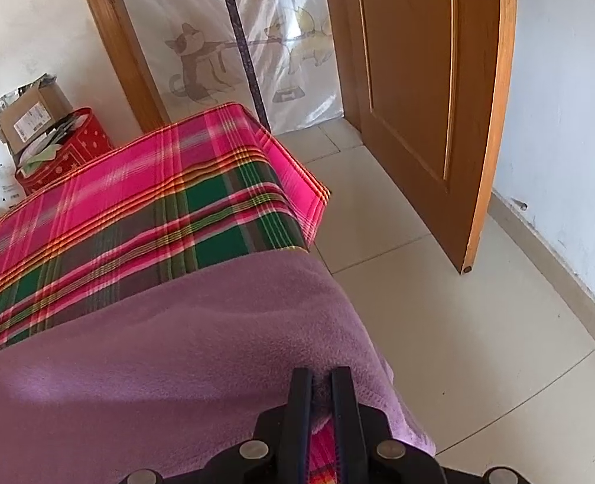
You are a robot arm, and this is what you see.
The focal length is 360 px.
- the point at column 194, row 33 depth: 123.0 cm
- 3D dist the point at column 396, row 334 to the point at column 76, row 118: 116.4 cm
- the point at column 396, row 334 depth estimate: 91.7 cm
- point-to-point distance the point at column 194, row 33–the point at column 195, row 77: 19.1 cm
- the point at column 253, row 323 vs the point at column 76, row 118 farther: the point at column 76, row 118
- direct distance the point at column 339, row 396–the point at column 253, row 323: 6.0 cm
